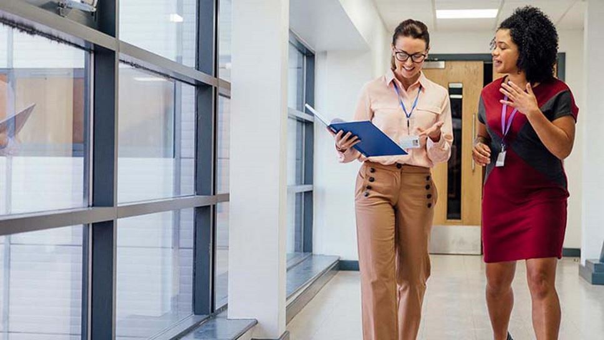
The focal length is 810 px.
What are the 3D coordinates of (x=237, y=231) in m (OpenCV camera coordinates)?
(-0.31, 0.30, 3.94)

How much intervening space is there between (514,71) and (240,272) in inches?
63.3

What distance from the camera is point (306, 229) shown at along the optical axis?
7.88 meters

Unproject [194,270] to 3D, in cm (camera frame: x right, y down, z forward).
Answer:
(-54, 51, 413)

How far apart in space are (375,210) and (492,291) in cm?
65

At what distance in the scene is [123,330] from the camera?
3.24 meters

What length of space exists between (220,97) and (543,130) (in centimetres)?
213

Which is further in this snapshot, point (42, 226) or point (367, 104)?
point (367, 104)

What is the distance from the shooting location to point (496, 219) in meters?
3.27

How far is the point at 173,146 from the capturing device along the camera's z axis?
3869 millimetres

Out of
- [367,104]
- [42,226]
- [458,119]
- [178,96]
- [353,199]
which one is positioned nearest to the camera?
[42,226]

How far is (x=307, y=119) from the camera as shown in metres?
7.45

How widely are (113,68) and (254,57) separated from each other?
118 cm

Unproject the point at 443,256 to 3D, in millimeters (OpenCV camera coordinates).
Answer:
(1648, 1005, 9469)

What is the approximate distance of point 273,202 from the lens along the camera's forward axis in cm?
390

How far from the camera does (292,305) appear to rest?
5.02 m

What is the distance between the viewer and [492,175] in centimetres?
327

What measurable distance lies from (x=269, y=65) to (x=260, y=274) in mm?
998

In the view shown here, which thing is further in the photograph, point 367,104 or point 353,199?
point 353,199

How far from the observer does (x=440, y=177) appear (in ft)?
33.1

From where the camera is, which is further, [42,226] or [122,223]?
[122,223]

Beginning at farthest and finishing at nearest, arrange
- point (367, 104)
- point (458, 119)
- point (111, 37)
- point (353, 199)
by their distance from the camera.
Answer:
1. point (458, 119)
2. point (353, 199)
3. point (367, 104)
4. point (111, 37)

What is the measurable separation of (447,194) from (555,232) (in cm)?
705
